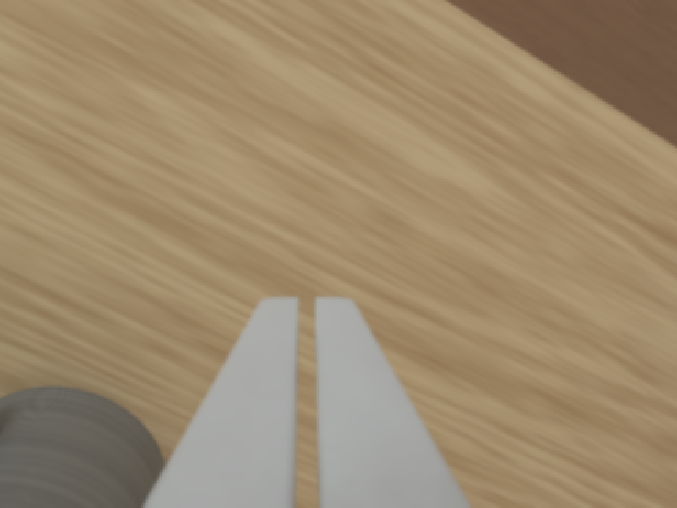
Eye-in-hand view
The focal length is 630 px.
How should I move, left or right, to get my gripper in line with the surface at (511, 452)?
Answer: right
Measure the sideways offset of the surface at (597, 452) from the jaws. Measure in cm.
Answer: 12.6 cm right
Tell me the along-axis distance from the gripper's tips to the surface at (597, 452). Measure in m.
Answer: 0.107 m
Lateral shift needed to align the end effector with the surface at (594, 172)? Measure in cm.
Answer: 10.6 cm right
